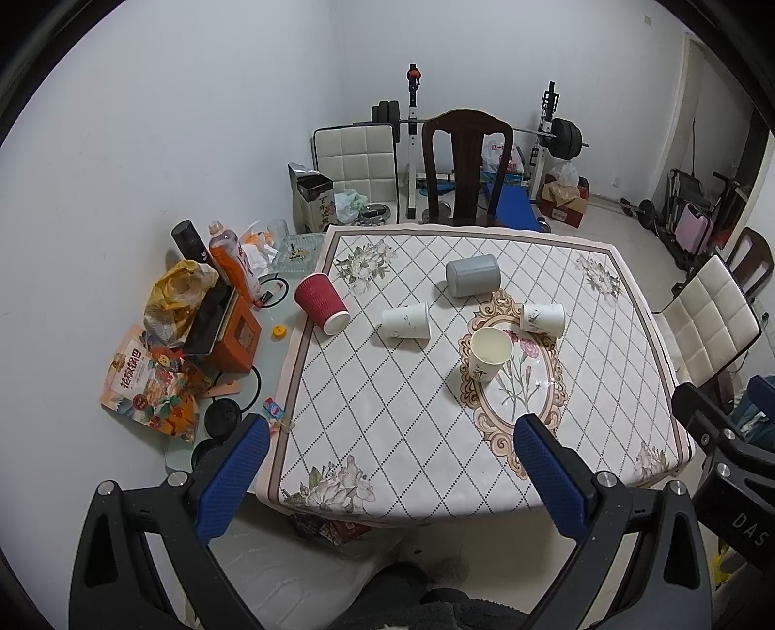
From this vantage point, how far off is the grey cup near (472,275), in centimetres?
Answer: approximately 58.3 centimetres
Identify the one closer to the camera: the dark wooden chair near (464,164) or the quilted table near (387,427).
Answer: the quilted table
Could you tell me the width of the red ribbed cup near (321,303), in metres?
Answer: approximately 0.075 metres
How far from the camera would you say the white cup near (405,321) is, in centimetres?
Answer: approximately 54.1 centimetres
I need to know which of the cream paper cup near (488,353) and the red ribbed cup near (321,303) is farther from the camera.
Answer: the red ribbed cup
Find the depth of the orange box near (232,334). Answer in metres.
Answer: approximately 0.505 metres
